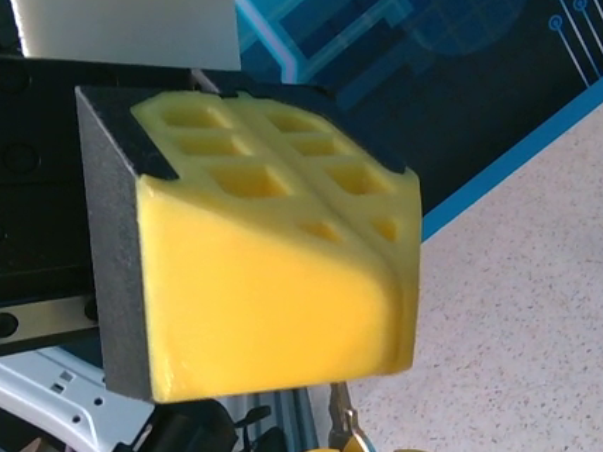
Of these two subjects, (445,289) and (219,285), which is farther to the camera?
(445,289)

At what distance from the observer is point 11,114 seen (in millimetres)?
114

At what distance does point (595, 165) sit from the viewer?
1.804 feet

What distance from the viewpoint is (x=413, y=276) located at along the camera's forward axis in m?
0.07

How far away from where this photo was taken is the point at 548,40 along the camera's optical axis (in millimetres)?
684

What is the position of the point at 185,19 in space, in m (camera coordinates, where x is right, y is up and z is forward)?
(-0.026, 0.048, 0.135)

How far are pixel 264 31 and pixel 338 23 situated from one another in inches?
3.42

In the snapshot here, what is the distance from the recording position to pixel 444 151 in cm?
72.1

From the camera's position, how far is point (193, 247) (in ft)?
0.25

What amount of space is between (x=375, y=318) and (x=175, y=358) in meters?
0.03

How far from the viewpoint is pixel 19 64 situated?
0.369ft

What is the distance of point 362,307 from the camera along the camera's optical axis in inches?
2.79

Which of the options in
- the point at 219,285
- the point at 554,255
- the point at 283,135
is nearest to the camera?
the point at 219,285

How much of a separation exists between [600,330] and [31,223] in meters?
0.40

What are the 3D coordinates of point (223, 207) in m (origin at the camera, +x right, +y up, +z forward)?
(-0.010, 0.002, 0.075)

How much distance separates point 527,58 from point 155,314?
719 mm

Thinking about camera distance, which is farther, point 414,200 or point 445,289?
point 445,289

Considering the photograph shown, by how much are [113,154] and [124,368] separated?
0.04 m

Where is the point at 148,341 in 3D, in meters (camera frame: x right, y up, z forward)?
(-0.022, -0.017, 0.081)

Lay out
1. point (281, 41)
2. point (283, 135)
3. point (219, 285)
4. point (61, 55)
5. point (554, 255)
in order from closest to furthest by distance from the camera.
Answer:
point (219, 285) → point (283, 135) → point (61, 55) → point (554, 255) → point (281, 41)

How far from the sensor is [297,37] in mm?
660

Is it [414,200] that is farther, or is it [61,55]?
[61,55]
